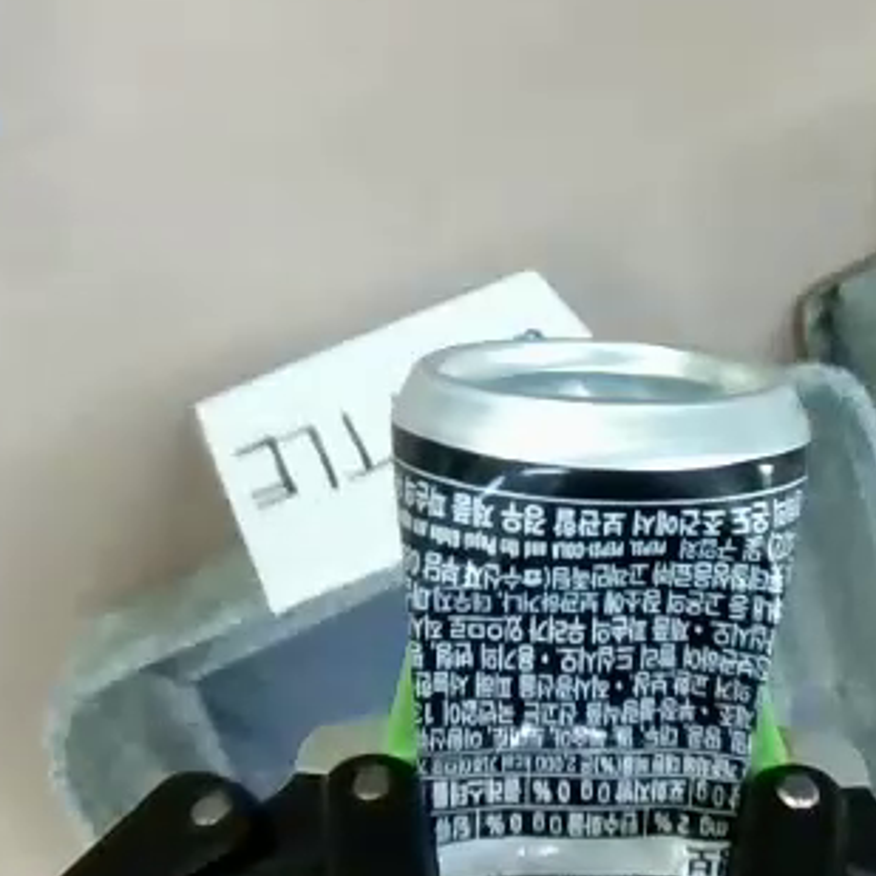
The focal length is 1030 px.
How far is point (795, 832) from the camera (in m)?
0.101
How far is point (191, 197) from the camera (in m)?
0.345
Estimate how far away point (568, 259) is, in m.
0.389
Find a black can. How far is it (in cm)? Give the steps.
Pixel: (602, 582)
Edge pixels: (407, 675), (766, 701)
Size in the image = √((766 − 407)² + (701 − 675)²) = 360 px
Physical size ≈ 4.0 cm
Depth = focal length × physical size ÷ size in the image = 1030 × 4.0 ÷ 360 = 11.4 cm
